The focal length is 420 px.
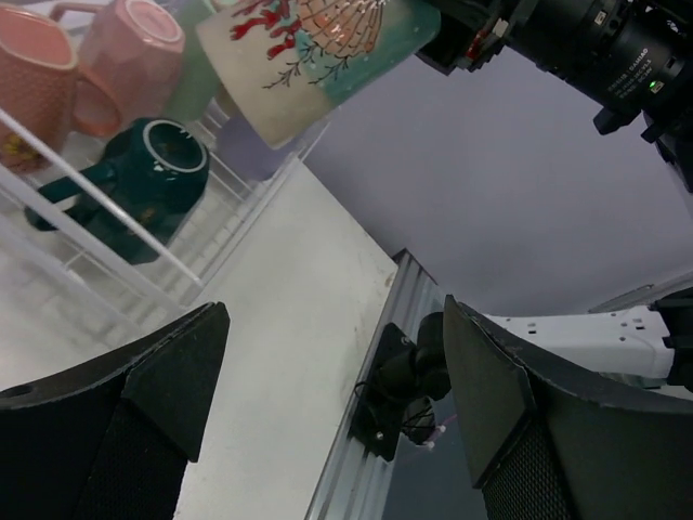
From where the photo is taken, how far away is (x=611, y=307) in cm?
74.2

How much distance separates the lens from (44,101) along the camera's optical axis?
0.286m

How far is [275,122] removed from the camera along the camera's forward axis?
26.6 centimetres

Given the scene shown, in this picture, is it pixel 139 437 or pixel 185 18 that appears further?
pixel 185 18

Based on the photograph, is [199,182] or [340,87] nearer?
[340,87]

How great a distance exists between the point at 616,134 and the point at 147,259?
0.647m

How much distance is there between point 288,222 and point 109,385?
1.776 ft

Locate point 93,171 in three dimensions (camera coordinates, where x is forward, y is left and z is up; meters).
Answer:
(0.289, 0.179, 0.063)

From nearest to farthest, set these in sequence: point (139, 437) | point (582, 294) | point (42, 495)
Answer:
point (42, 495) < point (139, 437) < point (582, 294)

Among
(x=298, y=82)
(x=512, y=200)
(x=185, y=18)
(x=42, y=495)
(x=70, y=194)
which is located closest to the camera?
(x=42, y=495)

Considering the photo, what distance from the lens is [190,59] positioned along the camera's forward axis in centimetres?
42.9

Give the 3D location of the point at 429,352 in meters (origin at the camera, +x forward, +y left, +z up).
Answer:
(0.487, -0.088, -0.103)

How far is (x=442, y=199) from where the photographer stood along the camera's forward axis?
0.744 meters

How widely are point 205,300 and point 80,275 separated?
119mm

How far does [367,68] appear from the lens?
0.858 ft

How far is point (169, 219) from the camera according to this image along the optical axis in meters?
0.324

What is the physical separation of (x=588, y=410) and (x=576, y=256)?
75.5 cm

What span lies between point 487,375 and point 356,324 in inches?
20.30

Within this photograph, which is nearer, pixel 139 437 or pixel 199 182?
pixel 139 437

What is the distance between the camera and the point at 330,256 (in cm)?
65.2

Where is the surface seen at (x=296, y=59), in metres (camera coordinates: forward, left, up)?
(0.249, 0.034, 0.121)

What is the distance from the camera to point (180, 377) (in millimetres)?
115

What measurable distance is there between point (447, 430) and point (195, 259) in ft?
1.470
